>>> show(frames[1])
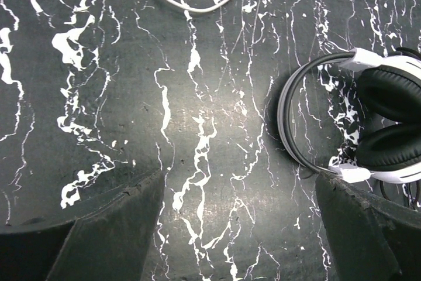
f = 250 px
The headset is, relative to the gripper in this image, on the right.
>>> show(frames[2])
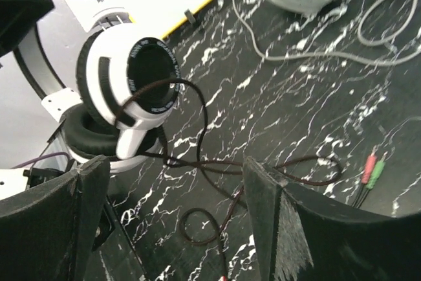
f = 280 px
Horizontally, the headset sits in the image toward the left.
